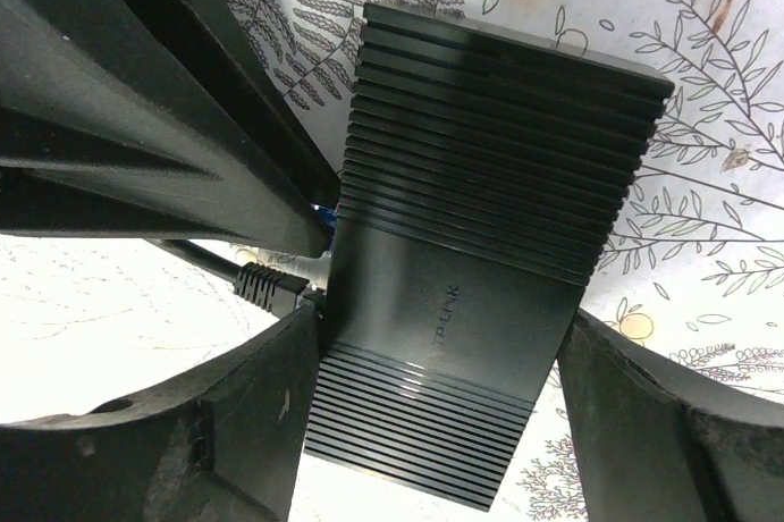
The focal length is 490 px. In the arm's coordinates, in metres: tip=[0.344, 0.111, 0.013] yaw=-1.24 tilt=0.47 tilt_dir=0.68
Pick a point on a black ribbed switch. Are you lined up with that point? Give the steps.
Black ribbed switch: at (456, 260)
Going straight down, the gripper lands at: (438, 315)
Gap right in the picture: about 0.008 m
Gap up in the picture: about 0.027 m
Picture right, in the arm's axes = (cos(yaw), sin(yaw)) = (cos(-1.24), sin(-1.24)) = (0.325, -0.946)
Picture up, in the arm's axes = (-sin(yaw), cos(yaw)) = (0.946, 0.325)
Move = gap right * picture right + gap up * picture up = 0.008 * (0.325, -0.946) + 0.027 * (0.946, 0.325) = (0.028, 0.001) m
Target = tip + move = (0.344, 0.111) + (0.028, 0.001) = (0.372, 0.112) m
Length of the move = sqrt(0.028^2 + 0.001^2) = 0.028 m
Lined up (within 0.02 m)? 0.028 >= 0.02, so no
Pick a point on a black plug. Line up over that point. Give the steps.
Black plug: at (271, 284)
Going straight down, the gripper lands at: (438, 315)
Gap right in the picture: about -0.052 m
Gap up in the picture: about 0.007 m
Picture right, in the arm's axes = (cos(yaw), sin(yaw)) = (cos(-1.24), sin(-1.24)) = (0.325, -0.946)
Picture up, in the arm's axes = (-sin(yaw), cos(yaw)) = (0.946, 0.325)
Move = gap right * picture right + gap up * picture up = -0.052 * (0.325, -0.946) + 0.007 * (0.946, 0.325) = (-0.010, 0.051) m
Target = tip + move = (0.344, 0.111) + (-0.010, 0.051) = (0.334, 0.162) m
Length of the move = sqrt((-0.010)^2 + 0.051^2) = 0.052 m
Lined up already (within 0.02 m)? 0.052 >= 0.02, so no
